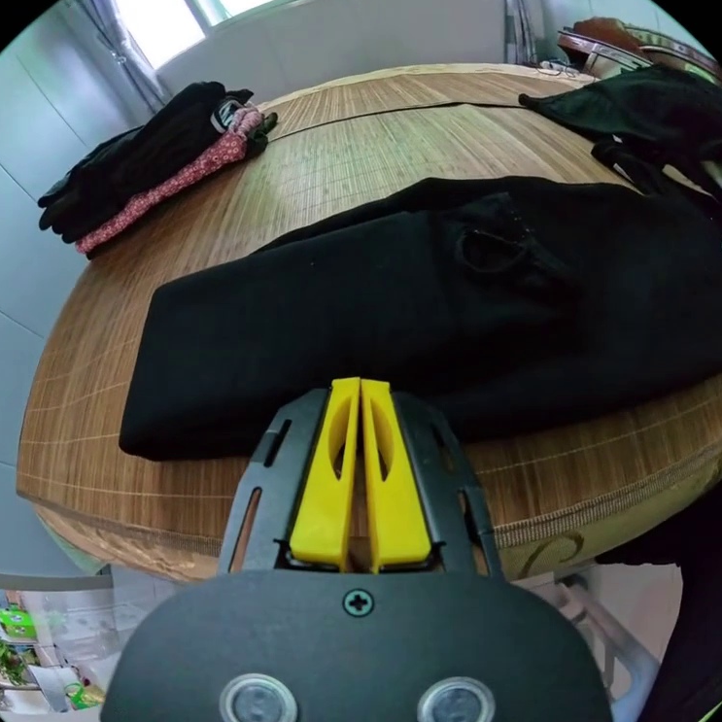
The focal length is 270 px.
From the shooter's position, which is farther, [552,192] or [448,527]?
[552,192]

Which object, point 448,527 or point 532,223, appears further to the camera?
point 532,223

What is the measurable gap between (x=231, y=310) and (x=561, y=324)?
22.2cm

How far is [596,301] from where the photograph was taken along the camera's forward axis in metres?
0.15

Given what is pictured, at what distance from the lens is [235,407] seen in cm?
15.4

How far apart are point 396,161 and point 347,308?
11.37 inches

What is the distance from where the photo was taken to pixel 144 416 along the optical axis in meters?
0.16

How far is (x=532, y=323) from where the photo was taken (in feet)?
0.48

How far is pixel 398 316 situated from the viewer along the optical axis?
6.15 inches

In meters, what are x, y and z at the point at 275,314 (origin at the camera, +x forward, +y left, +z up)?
(0.176, 0.056, 0.032)

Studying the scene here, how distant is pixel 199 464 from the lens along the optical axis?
18.2cm

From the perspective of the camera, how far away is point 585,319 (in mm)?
144

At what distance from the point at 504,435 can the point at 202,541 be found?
22.0cm

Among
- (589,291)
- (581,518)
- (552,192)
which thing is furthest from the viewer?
(552,192)

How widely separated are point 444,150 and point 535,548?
0.46 meters

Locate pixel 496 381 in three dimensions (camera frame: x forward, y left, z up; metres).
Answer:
(0.144, -0.076, -0.010)

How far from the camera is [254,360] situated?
6.37 inches

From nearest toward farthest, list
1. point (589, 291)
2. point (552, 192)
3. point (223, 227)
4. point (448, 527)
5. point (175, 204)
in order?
point (448, 527) < point (589, 291) < point (552, 192) < point (223, 227) < point (175, 204)

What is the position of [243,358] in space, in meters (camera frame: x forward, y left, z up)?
(0.164, 0.074, 0.003)

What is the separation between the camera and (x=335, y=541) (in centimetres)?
5.8

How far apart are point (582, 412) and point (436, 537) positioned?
0.14m

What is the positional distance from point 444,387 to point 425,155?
0.34 metres

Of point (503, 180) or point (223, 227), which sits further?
point (223, 227)
